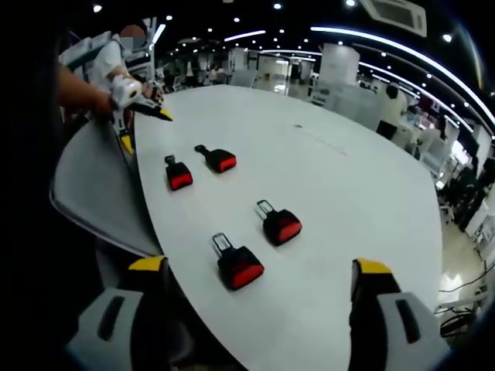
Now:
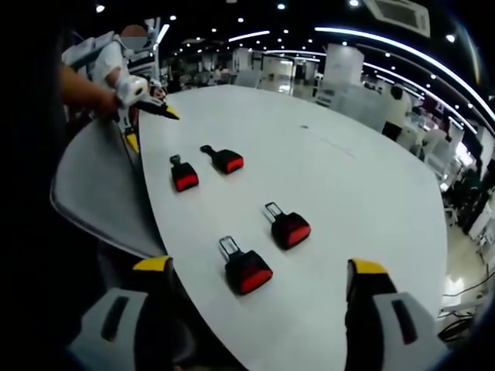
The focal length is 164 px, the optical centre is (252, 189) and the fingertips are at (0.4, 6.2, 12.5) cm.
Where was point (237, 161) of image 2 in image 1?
[230, 160]
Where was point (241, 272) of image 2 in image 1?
[233, 267]
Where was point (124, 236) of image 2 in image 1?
[122, 234]
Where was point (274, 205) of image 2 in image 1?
[266, 202]
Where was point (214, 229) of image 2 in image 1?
[208, 226]
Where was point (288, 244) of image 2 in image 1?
[280, 240]
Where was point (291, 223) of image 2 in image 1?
[282, 220]
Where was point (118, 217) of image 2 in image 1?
[115, 215]
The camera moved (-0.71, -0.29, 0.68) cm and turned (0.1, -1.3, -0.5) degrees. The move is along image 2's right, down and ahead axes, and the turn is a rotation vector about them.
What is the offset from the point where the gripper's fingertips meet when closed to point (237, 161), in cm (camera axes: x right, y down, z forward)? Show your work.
Same point in image 1: (230, 160)
Lens distortion: small
Corrected for the turn = (230, 160) rotated by (-0.1, 1.3, 0.5) degrees = (234, 160)
Shift in x = 234 − 237 = -3 px, too small to triangulate
Estimated depth ≈ 36.2 cm
Right of the camera ≈ -3.3 cm
Down from the camera ≈ -6.4 cm
From the fingertips = (right, down, depth) − fingertips = (-3.3, -6.4, 36.2) − (0.4, 6.2, 12.5) = (-3.7, -12.6, 23.7) cm
Between the fingers? no
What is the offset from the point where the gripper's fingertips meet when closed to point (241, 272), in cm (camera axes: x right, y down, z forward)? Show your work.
Same point in image 1: (233, 267)
Lens distortion: small
Corrected for the turn = (233, 267) rotated by (-0.1, 1.3, 0.5) degrees = (236, 267)
Shift in x = 236 − 241 = -5 px, too small to triangulate
Estimated depth ≈ 18.1 cm
Right of the camera ≈ -1.3 cm
Down from the camera ≈ 10.0 cm
From the fingertips = (right, down, depth) − fingertips = (-1.3, 10.0, 18.1) − (0.4, 6.2, 12.5) = (-1.7, 3.8, 5.6) cm
Between the fingers? no
